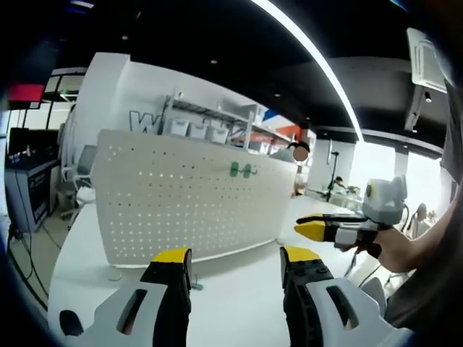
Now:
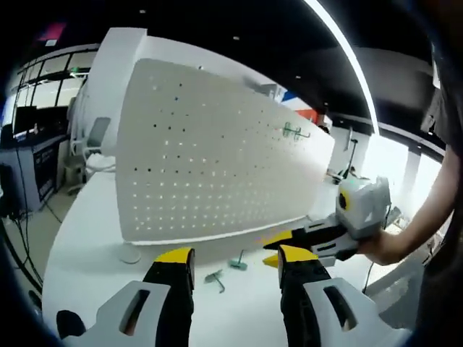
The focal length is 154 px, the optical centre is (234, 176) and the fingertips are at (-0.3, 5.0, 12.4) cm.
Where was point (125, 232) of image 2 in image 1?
[110, 257]
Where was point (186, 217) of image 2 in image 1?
[162, 241]
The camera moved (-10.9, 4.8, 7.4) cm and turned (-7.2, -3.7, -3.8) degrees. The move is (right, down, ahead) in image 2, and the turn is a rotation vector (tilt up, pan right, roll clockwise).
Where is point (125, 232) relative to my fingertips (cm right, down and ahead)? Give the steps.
Match in image 1: (110, 257)
Lens distortion: too large to triangulate
Depth by eye ~ 24.8 cm
Right of the camera ~ -22.8 cm
Down from the camera ~ 11.8 cm
Offset = (right, down, depth) - fingertips = (-22.8, 11.8, 24.8) - (-0.3, 5.0, 12.4) = (-22.5, 6.8, 12.4) cm
Between the fingers? no
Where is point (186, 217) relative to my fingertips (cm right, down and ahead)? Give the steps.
Match in image 1: (162, 241)
Lens distortion: too large to triangulate
Depth by eye ~ 31.5 cm
Right of the camera ~ -10.4 cm
Down from the camera ~ 9.0 cm
Offset = (right, down, depth) - fingertips = (-10.4, 9.0, 31.5) - (-0.3, 5.0, 12.4) = (-10.1, 4.0, 19.1) cm
Between the fingers? no
